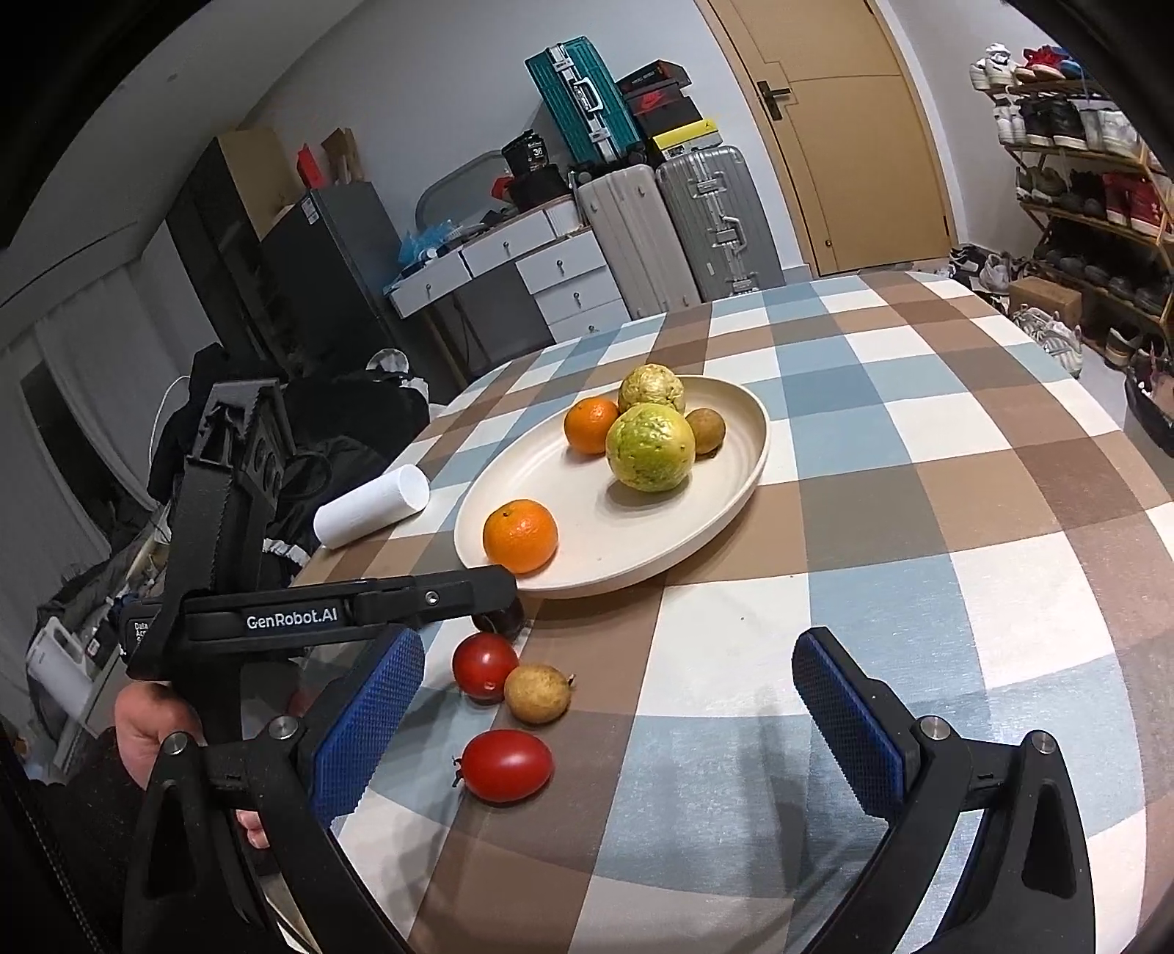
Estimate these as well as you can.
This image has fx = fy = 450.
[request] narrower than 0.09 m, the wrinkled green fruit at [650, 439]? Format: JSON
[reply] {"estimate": true}
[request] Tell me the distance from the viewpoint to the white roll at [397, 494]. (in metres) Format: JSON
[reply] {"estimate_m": 0.361}
